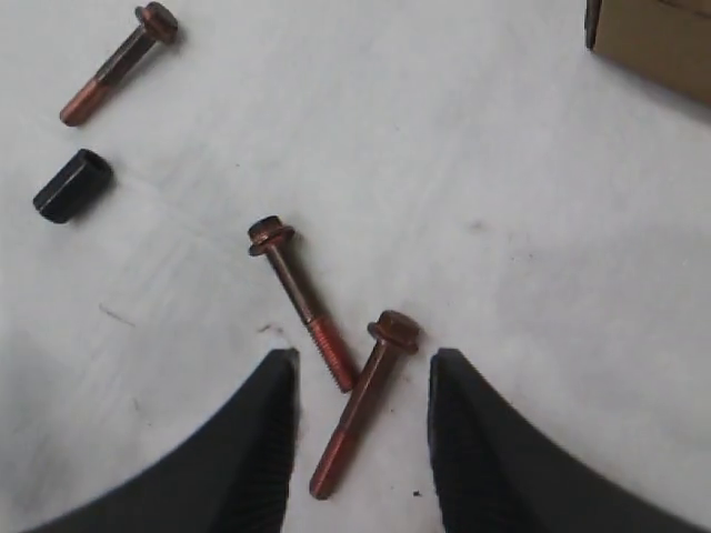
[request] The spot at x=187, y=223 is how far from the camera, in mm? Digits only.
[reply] 247
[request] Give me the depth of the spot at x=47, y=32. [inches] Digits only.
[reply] 11.5
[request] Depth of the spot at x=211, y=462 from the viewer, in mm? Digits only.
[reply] 72
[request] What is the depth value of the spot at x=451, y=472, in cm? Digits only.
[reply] 8.5
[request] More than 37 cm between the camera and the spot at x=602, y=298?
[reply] Nope.
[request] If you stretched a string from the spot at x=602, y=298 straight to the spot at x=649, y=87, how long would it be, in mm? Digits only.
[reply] 75
